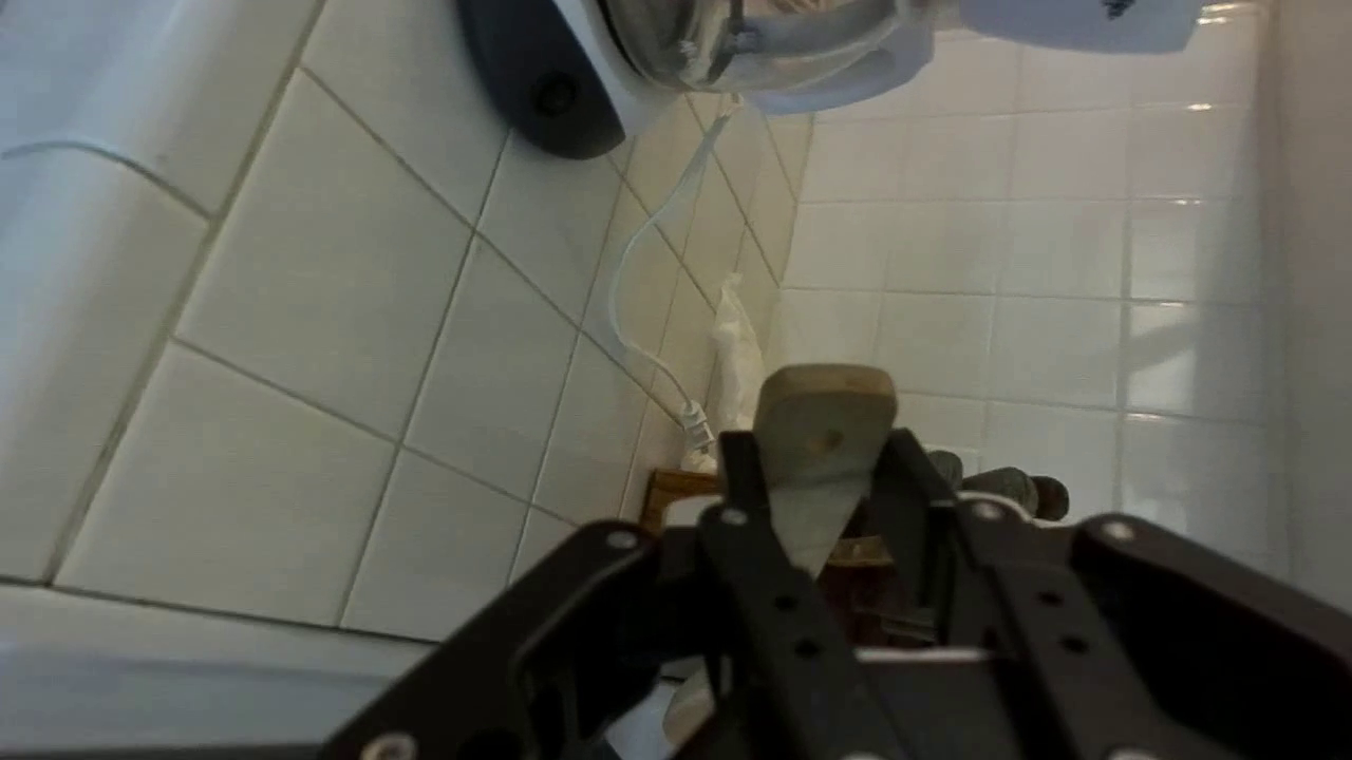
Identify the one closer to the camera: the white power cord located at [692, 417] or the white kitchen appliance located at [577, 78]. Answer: the white kitchen appliance
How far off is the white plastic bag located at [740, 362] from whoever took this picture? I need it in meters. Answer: 0.652 metres
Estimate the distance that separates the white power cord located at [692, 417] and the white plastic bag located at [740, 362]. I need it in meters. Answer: 0.082 metres
